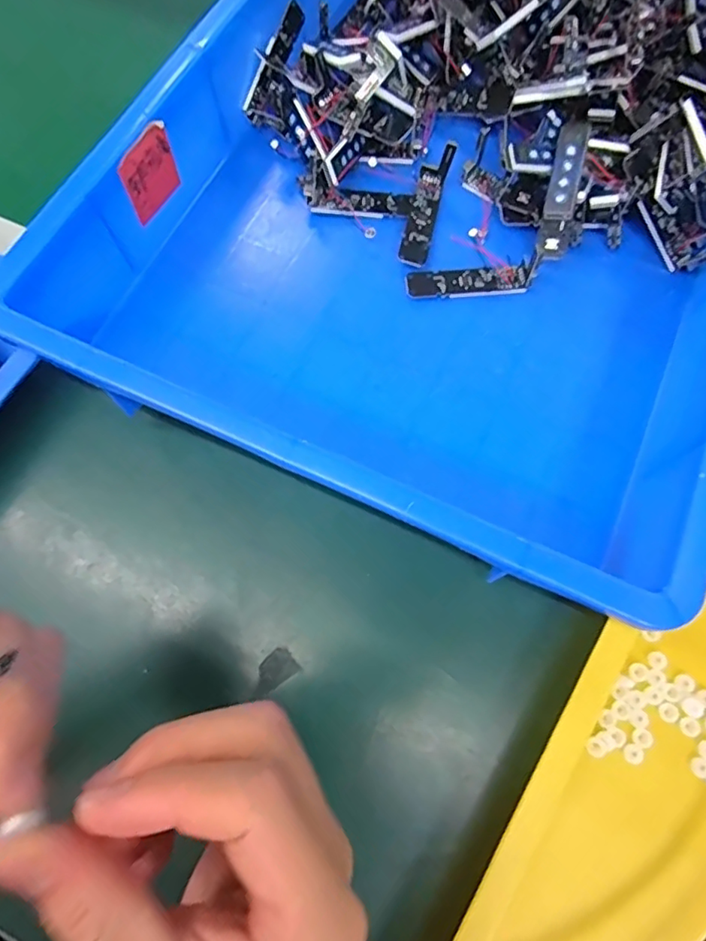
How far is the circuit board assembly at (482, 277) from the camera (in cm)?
34.6
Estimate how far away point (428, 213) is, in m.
0.341
